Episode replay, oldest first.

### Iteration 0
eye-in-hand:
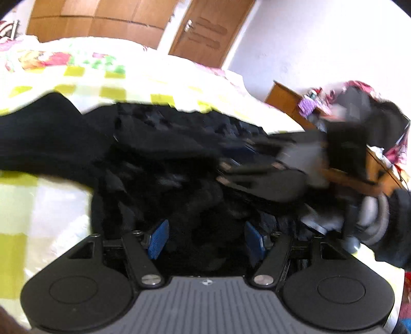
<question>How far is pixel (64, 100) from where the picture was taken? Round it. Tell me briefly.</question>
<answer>Estimated at 7 in.</answer>

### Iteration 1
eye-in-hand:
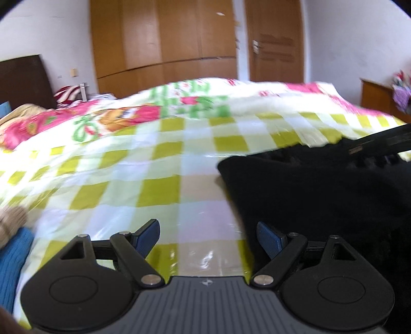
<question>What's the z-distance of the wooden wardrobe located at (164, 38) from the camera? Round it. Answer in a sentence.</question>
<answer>The wooden wardrobe located at (164, 38) sits about 63 in away.</answer>
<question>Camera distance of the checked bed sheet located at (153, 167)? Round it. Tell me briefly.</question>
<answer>Roughly 11 in from the viewpoint.</answer>
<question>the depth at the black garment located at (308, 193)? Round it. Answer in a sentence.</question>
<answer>It's 7 in away.</answer>

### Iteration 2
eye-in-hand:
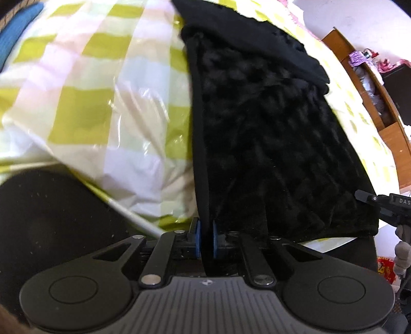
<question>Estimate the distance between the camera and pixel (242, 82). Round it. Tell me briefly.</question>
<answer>9 in from the camera.</answer>
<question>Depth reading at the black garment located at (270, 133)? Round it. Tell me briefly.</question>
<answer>Roughly 9 in.</answer>

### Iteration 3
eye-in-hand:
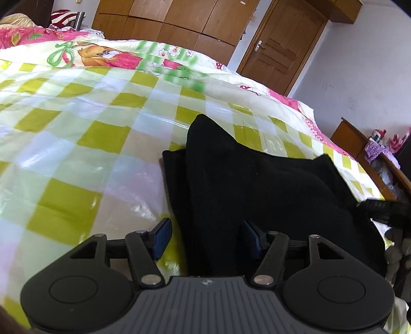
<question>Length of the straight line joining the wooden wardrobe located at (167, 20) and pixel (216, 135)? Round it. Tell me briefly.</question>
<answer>Approximately 80 in.</answer>
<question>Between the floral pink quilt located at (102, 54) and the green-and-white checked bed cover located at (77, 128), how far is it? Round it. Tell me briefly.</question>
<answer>Approximately 14 in.</answer>
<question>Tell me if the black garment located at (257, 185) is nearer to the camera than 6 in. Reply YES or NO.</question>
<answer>NO.</answer>
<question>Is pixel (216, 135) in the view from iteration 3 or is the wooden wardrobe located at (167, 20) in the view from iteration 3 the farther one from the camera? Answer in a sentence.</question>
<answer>That's the wooden wardrobe located at (167, 20) in the view from iteration 3.</answer>
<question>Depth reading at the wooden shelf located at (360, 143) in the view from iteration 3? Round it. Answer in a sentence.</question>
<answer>It's 40 in away.</answer>
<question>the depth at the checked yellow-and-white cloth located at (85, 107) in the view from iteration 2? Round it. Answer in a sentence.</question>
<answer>It's about 6 in away.</answer>
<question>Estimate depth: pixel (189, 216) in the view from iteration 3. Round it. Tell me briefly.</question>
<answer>Maybe 6 in.</answer>
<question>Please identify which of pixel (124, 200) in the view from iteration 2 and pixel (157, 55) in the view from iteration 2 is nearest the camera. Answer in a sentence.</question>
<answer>That would be pixel (124, 200) in the view from iteration 2.</answer>
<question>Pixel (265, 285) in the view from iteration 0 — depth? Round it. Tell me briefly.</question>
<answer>Somewhere near 2 in.</answer>
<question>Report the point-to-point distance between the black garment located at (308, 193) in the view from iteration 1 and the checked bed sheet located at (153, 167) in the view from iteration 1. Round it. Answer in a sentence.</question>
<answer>They're about 9 in apart.</answer>
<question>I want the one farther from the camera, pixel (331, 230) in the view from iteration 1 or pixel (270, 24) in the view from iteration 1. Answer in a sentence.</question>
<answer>It's pixel (270, 24) in the view from iteration 1.</answer>
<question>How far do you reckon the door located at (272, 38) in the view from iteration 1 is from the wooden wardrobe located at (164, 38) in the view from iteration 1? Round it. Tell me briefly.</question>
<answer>Best guess: 58 in.</answer>
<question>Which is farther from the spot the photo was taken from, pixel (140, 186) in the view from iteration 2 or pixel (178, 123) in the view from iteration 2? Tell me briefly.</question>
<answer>Farther: pixel (178, 123) in the view from iteration 2</answer>
